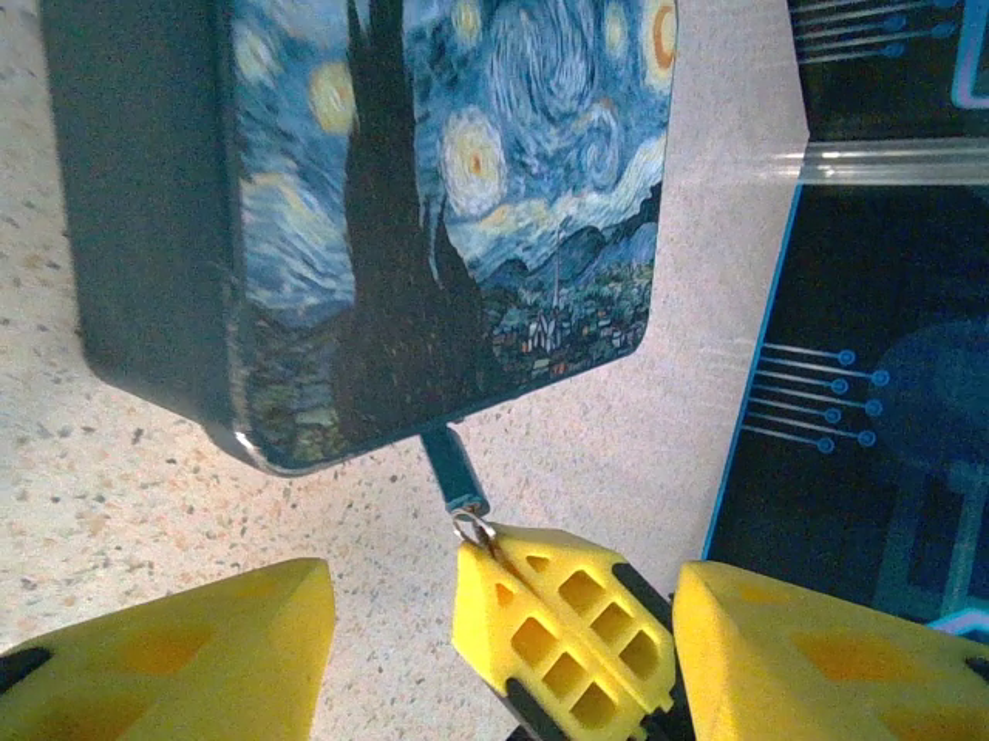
(1) From the wrist camera view, is the padlock @ x=448, y=463 on the gripper's left side?
Solution: yes
